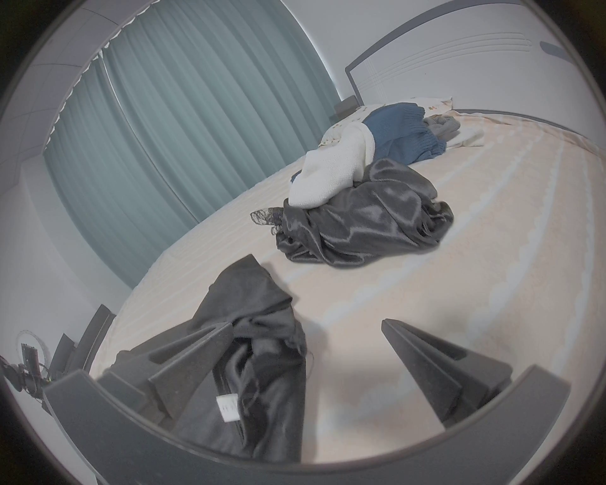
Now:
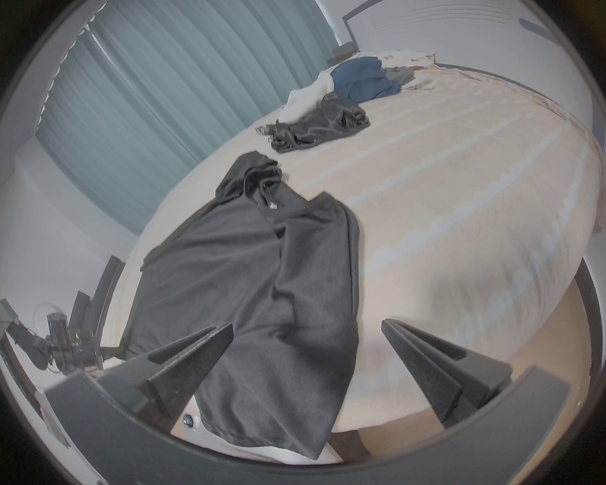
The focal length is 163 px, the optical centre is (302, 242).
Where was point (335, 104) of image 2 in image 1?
[401, 183]
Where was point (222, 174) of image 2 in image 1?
[208, 264]
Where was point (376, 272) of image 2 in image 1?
out of view
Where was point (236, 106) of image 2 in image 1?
[239, 165]
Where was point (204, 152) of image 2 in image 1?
[203, 212]
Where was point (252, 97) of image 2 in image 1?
[255, 157]
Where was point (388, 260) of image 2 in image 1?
out of view
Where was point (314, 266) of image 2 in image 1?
out of view
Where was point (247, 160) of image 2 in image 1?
[234, 285]
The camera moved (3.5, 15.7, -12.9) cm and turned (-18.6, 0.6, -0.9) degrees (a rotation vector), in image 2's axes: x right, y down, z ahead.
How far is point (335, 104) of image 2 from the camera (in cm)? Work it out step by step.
Same point in image 1: (401, 183)
Lens distortion: too large to triangulate
Depth by eye ≈ 24.6 cm
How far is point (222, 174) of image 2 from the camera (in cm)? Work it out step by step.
Same point in image 1: (208, 264)
Lens distortion: too large to triangulate
Depth by eye ≈ 48.9 cm
